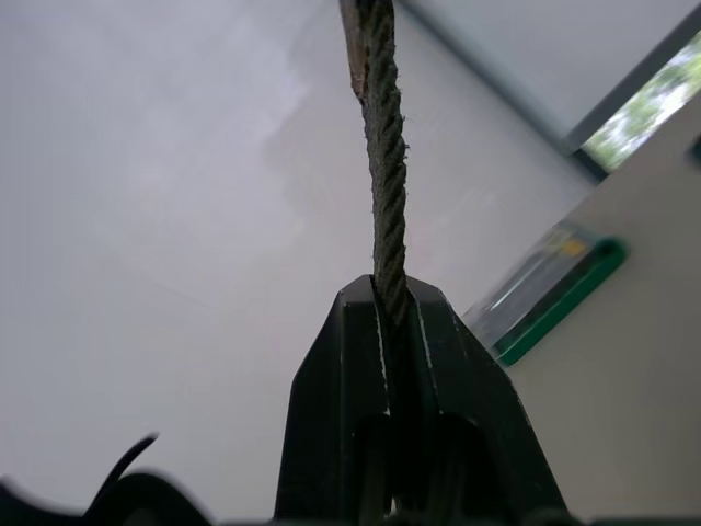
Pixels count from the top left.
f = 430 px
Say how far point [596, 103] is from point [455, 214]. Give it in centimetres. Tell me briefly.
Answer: Close to 26.4 cm.
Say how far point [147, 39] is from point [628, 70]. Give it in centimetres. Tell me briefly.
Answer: Close to 77.2 cm.
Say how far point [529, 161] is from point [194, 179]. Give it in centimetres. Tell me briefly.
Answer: Close to 57.5 cm.
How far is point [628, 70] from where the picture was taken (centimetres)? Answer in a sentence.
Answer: Point [628, 70] sits about 61.5 cm away.
